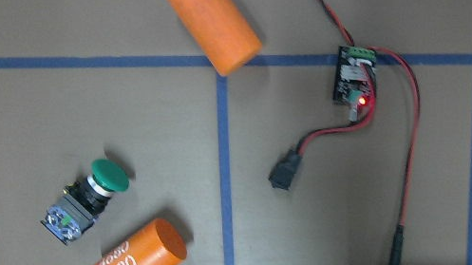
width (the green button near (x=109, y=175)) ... 3.6cm
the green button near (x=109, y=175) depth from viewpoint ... 39.5cm
